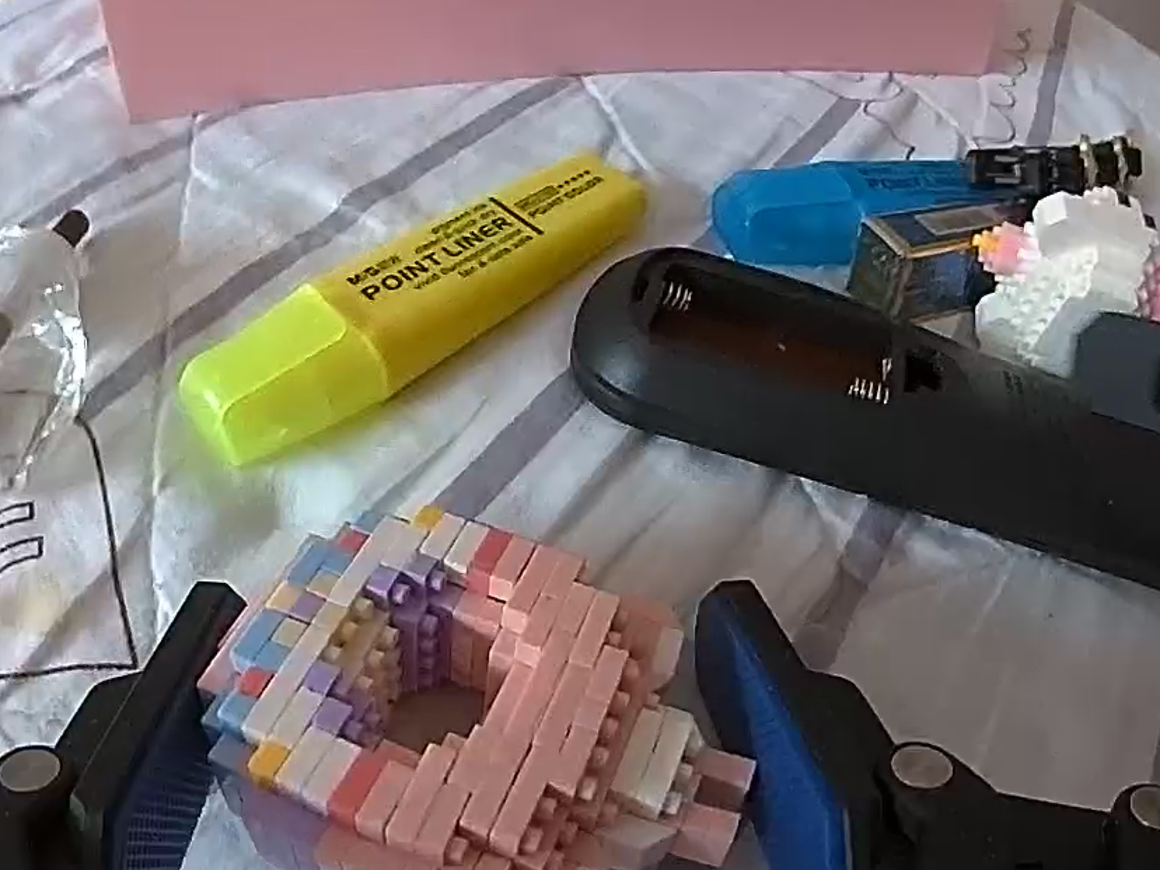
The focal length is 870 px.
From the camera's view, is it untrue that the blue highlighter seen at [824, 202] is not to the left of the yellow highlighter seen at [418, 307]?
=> No.
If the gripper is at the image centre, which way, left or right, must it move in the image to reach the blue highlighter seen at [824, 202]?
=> Right.
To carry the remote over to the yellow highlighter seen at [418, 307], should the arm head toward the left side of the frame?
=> Yes.
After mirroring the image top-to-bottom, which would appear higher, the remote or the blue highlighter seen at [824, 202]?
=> The remote.
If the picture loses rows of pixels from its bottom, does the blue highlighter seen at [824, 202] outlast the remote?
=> Yes.
